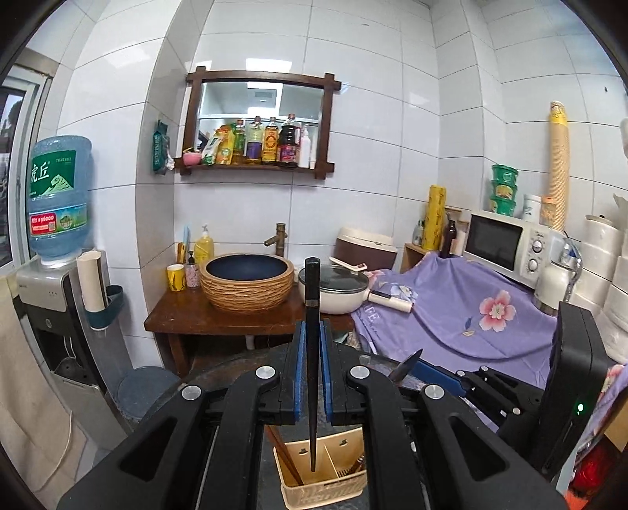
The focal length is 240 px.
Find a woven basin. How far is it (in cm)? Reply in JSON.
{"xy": [247, 288], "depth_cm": 78.3}
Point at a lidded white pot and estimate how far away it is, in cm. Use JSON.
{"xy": [334, 292], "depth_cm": 84.1}
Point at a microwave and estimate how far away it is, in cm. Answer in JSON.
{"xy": [506, 247], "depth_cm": 76.9}
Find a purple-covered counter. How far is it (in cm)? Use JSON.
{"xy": [471, 314], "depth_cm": 80.4}
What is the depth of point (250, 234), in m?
1.157
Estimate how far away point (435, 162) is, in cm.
126.3
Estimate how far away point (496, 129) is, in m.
0.876
